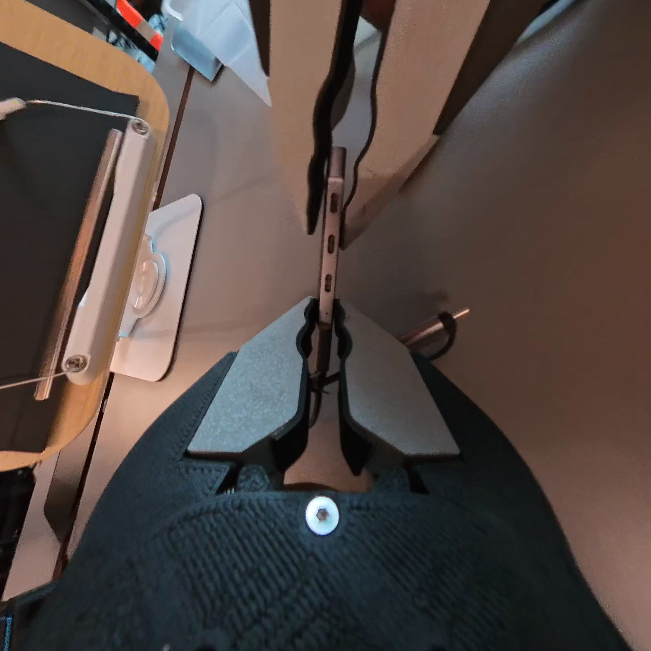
How far into the scene is pixel (x=109, y=210), counting from the camera?
Approximately 21.7 centimeters.
How far into the scene is pixel (x=541, y=291), counting from the camera?
Approximately 13.2 centimeters.
How far into the scene is pixel (x=158, y=257), counting from the camera?
Approximately 34.1 centimeters.
How far into the scene is pixel (x=288, y=339), counting from the camera?
Approximately 10.1 centimeters.
How far into the scene is pixel (x=391, y=131), counting from the camera?
Approximately 9.7 centimeters.
How far into the scene is pixel (x=256, y=223), counting from the camera?
Approximately 26.2 centimeters.
What is the depth value of pixel (x=202, y=477)?
Approximately 5.9 centimeters.
How much is the distance from pixel (x=256, y=223) to pixel (x=202, y=477)?
Approximately 24.5 centimeters.
